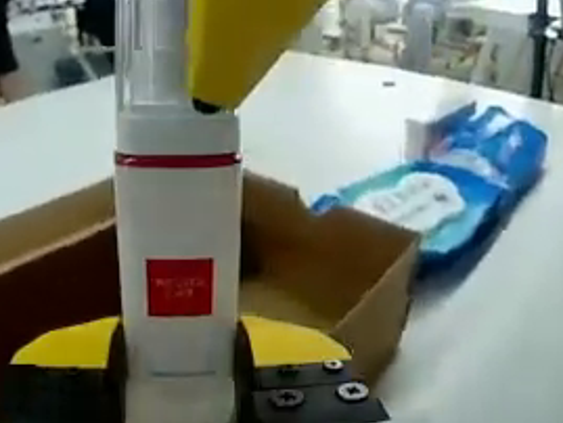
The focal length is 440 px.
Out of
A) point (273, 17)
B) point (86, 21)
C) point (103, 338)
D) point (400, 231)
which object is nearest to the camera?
point (273, 17)

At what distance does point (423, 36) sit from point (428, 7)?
0.27 metres

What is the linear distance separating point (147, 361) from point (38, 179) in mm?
501

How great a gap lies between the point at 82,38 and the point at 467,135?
285.0cm

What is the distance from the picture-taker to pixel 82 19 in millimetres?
2448

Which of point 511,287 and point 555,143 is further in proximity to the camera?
point 555,143

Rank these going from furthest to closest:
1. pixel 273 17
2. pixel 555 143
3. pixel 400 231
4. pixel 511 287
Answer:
pixel 555 143, pixel 511 287, pixel 400 231, pixel 273 17

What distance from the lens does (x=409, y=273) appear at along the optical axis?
0.24 meters

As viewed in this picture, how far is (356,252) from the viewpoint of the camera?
0.27 meters

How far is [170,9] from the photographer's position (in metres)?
0.08

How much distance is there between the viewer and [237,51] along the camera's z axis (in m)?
0.07

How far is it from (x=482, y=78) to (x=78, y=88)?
214.3cm

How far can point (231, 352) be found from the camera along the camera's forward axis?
0.367 ft

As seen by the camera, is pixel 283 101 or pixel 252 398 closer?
pixel 252 398

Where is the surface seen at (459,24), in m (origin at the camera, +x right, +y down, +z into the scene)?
(1.485, -1.379, 3.096)

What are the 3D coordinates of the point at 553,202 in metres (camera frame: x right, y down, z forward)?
(0.297, 0.006, 0.414)

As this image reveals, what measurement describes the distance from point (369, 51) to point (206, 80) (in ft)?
14.28

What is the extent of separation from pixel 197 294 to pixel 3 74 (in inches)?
109.98

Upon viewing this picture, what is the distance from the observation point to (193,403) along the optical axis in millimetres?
113

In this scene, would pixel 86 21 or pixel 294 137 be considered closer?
pixel 294 137

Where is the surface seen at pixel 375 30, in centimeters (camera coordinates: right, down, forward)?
(98.0, -170.0, 399.7)

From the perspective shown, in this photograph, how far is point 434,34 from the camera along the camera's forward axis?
3.46 meters

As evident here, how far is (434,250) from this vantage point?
12.32 inches
